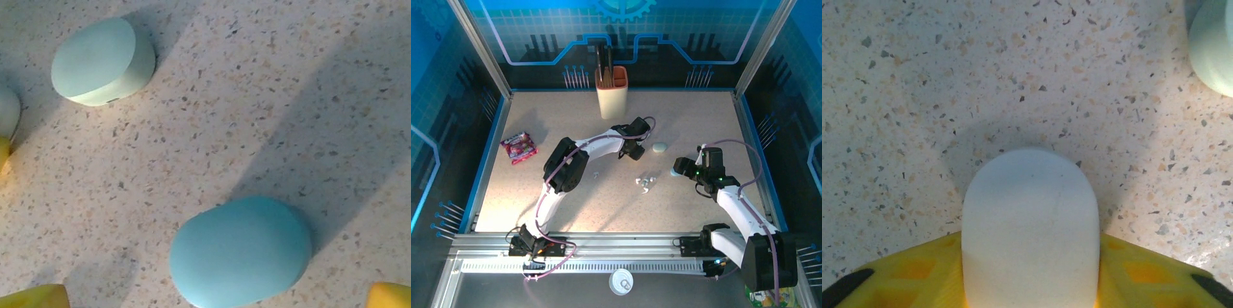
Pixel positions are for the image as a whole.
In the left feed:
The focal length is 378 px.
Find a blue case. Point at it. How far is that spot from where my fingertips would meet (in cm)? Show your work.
Where the fingertips would meet: at (216, 303), depth ≈ 9.3 cm
Blue case: at (239, 251), depth ≈ 14.6 cm
Ahead = object depth − fingertip depth = 14.6 − 9.3 = 5.3 cm
Right of the fingertips ≈ 0.9 cm
Down from the fingertips ≈ 0.0 cm
Distance = √(ahead² + right² + down²) = √(5.3² + 0.9² + 0.0²) = 5.4 cm
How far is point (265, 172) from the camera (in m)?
0.176
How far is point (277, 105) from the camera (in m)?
0.179
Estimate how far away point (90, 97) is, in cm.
20.5
